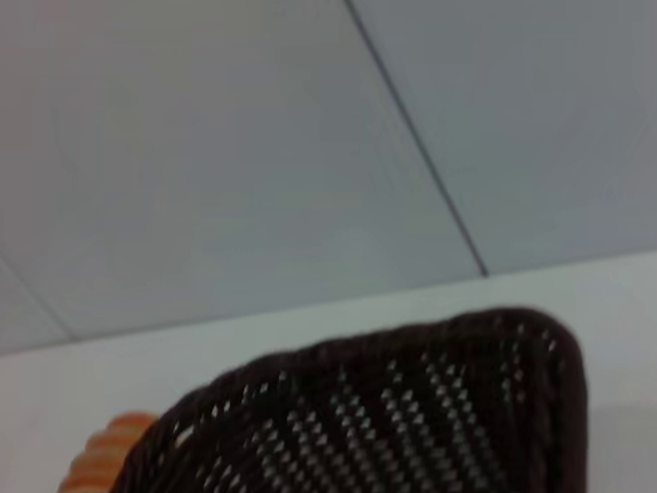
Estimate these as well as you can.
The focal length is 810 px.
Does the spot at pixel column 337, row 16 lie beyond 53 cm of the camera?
Nope.
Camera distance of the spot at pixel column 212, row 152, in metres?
0.478 m from the camera.
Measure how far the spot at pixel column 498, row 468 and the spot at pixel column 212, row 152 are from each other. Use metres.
The distance is about 0.250 m.
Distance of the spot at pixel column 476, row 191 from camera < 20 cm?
Nope.
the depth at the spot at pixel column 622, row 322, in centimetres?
That's 38.9 cm.
